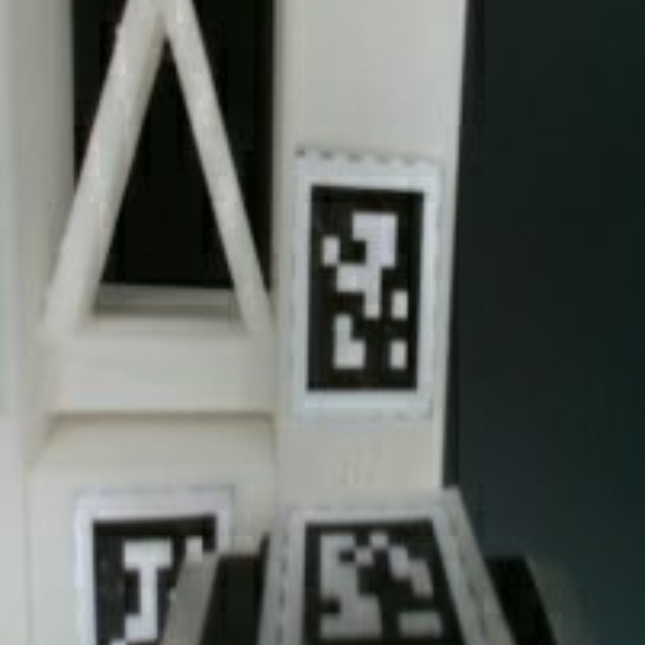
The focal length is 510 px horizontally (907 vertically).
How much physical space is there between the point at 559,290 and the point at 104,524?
15.3 centimetres

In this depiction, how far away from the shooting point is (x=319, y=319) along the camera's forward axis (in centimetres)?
8.8

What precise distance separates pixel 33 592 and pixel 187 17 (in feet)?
0.197

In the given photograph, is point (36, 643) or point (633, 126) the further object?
point (633, 126)

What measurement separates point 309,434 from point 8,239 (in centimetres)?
5.1

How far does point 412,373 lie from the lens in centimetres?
9.2

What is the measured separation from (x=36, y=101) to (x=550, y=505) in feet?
0.577

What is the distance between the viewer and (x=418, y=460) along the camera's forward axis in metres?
0.094

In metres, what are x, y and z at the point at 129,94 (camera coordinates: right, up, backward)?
(-0.033, 0.022, -0.088)

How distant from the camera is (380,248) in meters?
0.088

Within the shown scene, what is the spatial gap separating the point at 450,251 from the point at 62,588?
0.074 m

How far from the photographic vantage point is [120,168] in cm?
9.3

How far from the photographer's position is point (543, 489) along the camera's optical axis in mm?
185

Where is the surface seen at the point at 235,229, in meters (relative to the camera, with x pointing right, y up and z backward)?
(-0.016, 0.010, -0.093)

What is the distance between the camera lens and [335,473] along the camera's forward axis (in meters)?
0.092

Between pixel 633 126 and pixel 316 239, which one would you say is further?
pixel 633 126

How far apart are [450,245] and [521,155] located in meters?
0.093

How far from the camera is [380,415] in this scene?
0.301 feet

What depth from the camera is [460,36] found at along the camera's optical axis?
0.087 m

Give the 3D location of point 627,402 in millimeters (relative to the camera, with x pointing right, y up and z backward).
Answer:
(113, -17, -186)

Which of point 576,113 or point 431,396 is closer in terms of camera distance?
point 431,396
